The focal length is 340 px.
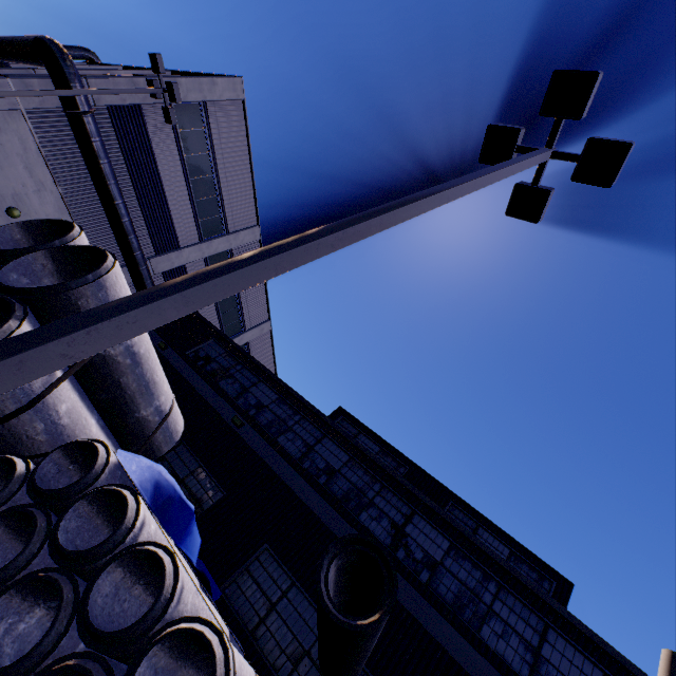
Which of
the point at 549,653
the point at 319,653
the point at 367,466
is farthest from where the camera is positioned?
the point at 367,466

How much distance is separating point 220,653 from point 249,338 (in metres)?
24.8

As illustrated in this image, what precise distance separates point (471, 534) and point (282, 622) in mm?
5523

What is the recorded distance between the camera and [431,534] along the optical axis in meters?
9.91

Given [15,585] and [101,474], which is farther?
[101,474]

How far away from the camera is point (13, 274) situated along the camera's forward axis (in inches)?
264

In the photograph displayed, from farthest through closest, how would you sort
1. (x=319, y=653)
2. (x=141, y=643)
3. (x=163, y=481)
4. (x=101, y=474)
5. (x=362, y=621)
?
(x=319, y=653) → (x=163, y=481) → (x=101, y=474) → (x=362, y=621) → (x=141, y=643)

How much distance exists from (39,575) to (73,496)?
993mm

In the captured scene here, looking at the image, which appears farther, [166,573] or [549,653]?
[549,653]

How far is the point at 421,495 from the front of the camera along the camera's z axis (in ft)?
34.4

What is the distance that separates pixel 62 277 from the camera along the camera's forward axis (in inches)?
298

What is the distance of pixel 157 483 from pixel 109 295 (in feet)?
12.5

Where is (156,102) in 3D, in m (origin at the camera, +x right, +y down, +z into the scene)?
(-8.48, -11.01, 15.83)

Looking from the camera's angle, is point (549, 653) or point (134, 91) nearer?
point (549, 653)

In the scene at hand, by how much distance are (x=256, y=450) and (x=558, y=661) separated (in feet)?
31.3

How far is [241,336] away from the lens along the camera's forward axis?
26.6 metres

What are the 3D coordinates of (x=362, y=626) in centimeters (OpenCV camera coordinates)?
(30, 344, 402)

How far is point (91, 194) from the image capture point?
1577 cm

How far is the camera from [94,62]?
2933 centimetres

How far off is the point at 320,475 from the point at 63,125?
57.3ft

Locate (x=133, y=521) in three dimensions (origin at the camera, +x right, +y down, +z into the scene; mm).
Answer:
(-2728, 2446, 4512)

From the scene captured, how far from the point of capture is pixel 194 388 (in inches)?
543

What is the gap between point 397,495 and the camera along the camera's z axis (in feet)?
35.1
